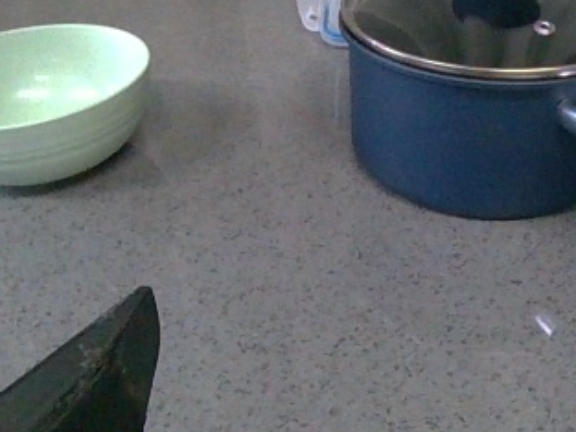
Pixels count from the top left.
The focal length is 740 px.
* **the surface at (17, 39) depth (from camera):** 19in.
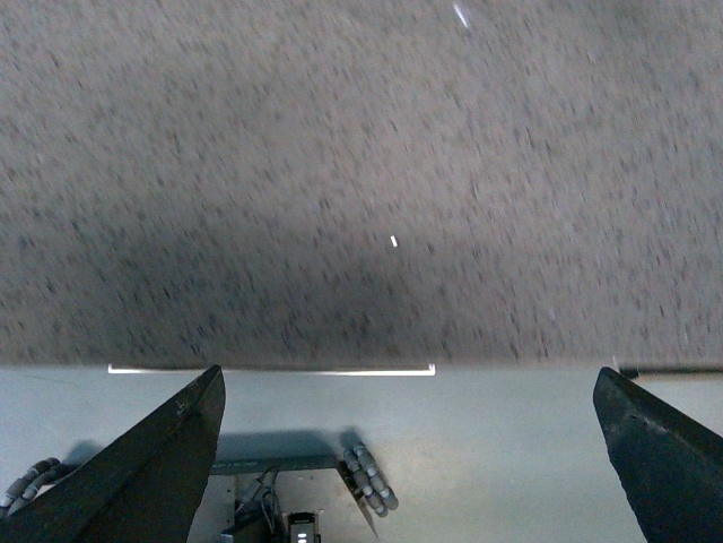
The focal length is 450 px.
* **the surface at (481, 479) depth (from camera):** 7in.
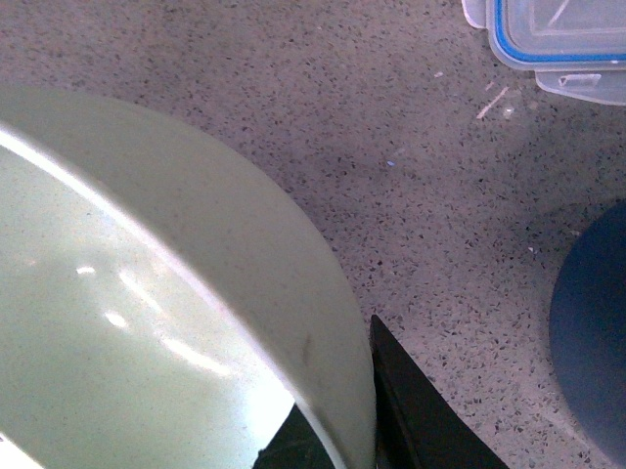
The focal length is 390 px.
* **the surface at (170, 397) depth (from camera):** 6in.
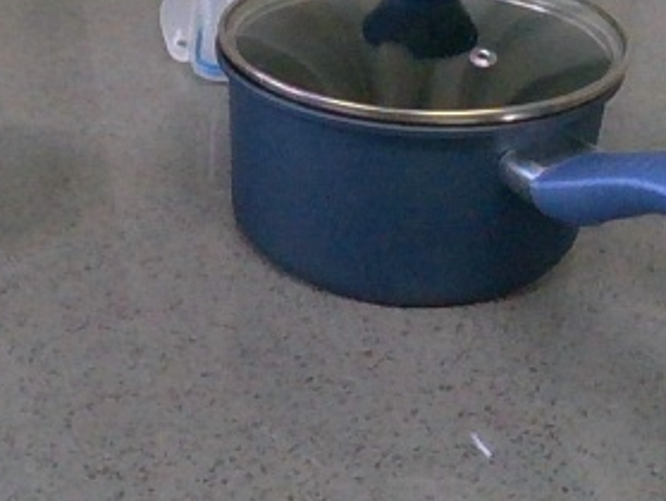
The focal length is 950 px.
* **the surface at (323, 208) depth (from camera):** 15in.
